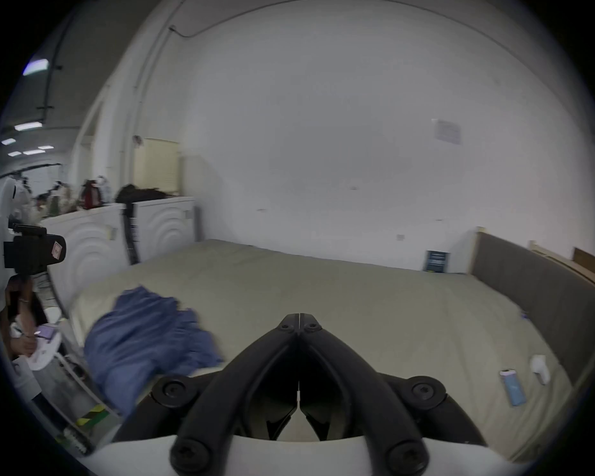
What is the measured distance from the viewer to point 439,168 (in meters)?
0.900

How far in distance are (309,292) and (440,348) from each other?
0.533m

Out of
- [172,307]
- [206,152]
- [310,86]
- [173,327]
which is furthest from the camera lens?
[206,152]

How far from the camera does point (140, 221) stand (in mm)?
868

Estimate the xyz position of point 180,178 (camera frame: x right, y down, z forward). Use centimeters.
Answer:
(-114.9, -57.9, 149.0)

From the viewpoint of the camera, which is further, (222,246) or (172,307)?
(222,246)

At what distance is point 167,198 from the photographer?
1.104 metres

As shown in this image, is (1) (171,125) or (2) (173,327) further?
(1) (171,125)

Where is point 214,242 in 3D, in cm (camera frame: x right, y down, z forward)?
(-61.7, 3.6, 126.2)

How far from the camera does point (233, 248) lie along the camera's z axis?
1191mm

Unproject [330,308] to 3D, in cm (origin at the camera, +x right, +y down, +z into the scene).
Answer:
(11.8, 25.4, 61.2)

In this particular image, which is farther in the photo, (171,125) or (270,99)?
(171,125)

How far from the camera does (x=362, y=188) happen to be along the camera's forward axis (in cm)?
108.4

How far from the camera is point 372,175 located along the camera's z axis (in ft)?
3.443

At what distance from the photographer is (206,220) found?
1.489 metres

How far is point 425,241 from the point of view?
1.022 meters

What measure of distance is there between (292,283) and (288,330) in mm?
716

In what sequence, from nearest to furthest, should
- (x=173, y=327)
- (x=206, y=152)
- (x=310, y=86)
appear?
(x=173, y=327)
(x=310, y=86)
(x=206, y=152)

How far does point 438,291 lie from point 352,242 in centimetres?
62.4

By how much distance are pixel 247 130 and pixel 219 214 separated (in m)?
0.717

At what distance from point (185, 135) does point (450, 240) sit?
241.3 centimetres

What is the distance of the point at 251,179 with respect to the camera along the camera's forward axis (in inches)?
50.64

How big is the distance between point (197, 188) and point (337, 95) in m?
1.377
